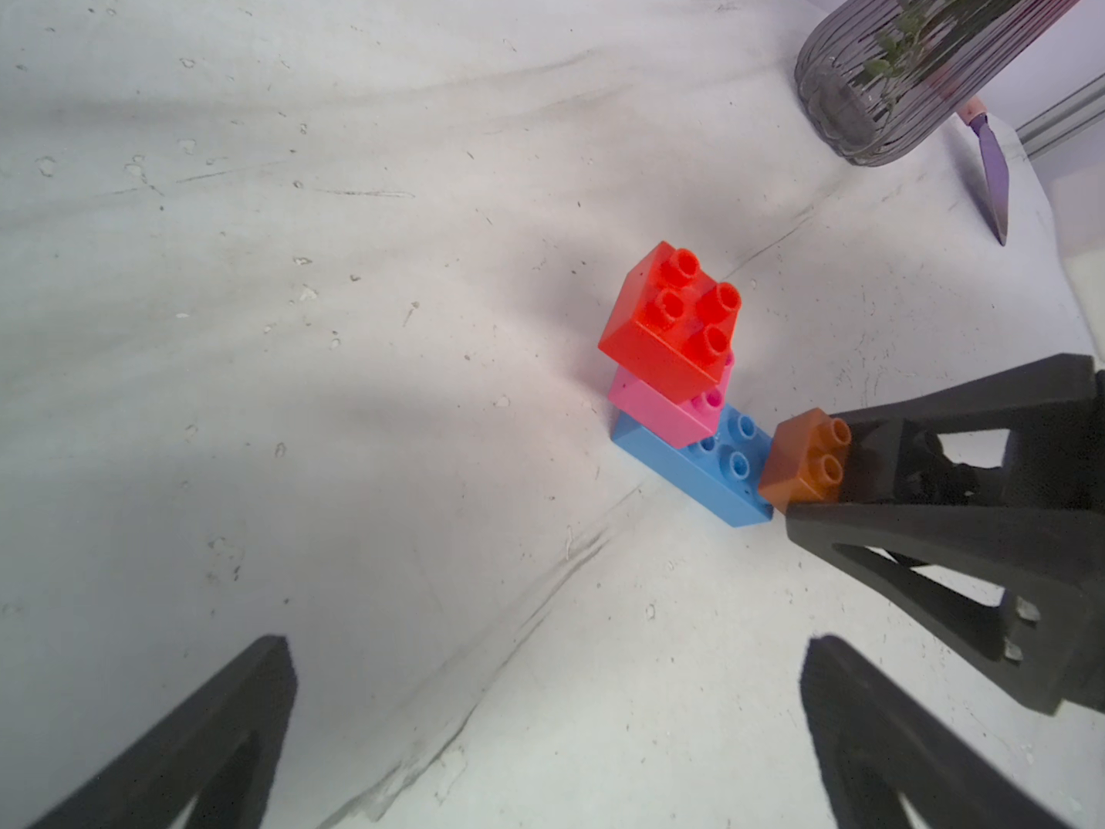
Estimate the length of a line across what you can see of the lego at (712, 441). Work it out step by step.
True size ≈ 3.5 cm
Opposite edges: (679, 488), (735, 410)
Apparent size = √((735 - 679)² + (488 - 410)²) = 96 px
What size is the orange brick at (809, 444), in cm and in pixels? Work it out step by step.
True size ≈ 3.2 cm
Opposite edges: (795, 503), (818, 409)
Apparent size = √((818 - 795)² + (503 - 409)²) = 97 px
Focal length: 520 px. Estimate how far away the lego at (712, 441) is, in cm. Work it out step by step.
Depth = focal length · true size / apparent size = 520 · 3.5 / 96 = 19.0 cm
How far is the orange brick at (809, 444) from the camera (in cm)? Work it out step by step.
Depth = focal length · true size / apparent size = 520 · 3.2 / 97 = 17.2 cm
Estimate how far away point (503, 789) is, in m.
0.140
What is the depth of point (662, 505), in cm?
19.5
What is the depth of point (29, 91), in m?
0.143
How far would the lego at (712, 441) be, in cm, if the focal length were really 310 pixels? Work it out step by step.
Depth = focal length · true size / apparent size = 310 · 3.5 / 96 = 11.3 cm
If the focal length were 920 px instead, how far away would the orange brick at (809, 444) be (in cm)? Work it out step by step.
Depth = focal length · true size / apparent size = 920 · 3.2 / 97 = 30.4 cm
